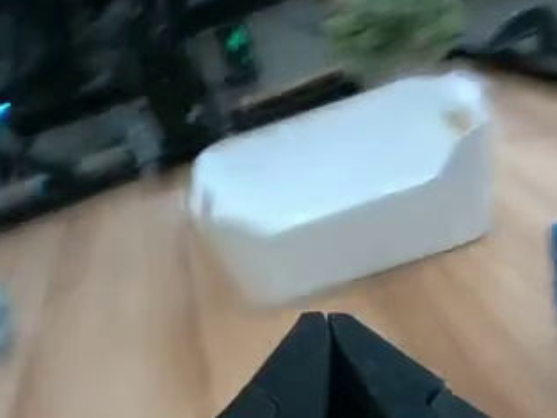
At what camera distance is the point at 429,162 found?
466 millimetres

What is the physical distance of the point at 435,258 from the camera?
15.27 inches

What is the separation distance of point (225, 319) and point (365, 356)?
32.6 centimetres

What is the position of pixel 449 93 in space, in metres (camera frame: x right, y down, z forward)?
(0.123, -0.083, 0.424)

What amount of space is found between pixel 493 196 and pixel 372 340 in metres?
0.373

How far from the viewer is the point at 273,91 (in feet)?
2.685

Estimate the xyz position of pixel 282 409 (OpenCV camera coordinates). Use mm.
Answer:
(0, 23, 67)

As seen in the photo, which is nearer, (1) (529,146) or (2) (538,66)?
(1) (529,146)

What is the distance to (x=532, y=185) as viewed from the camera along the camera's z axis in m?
0.432

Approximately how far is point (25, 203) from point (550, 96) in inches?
23.90

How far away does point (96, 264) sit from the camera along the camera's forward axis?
549 mm

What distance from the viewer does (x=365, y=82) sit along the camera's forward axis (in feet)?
2.190

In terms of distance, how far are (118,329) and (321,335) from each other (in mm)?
370

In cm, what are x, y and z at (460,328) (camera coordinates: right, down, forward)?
(10.2, 6.7, 32.5)

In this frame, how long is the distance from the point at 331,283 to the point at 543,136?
244mm

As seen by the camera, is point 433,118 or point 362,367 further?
point 433,118

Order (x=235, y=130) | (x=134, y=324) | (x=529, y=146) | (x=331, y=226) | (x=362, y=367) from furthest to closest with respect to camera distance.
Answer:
(x=235, y=130) > (x=529, y=146) > (x=134, y=324) > (x=331, y=226) > (x=362, y=367)

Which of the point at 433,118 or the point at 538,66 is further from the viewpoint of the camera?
the point at 538,66

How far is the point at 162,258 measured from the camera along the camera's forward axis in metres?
0.513

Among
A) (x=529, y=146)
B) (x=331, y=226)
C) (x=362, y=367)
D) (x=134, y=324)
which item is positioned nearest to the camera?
(x=362, y=367)

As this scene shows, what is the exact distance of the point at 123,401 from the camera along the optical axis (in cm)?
35.6

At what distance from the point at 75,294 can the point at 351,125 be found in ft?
0.908

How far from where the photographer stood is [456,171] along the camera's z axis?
14.22 inches
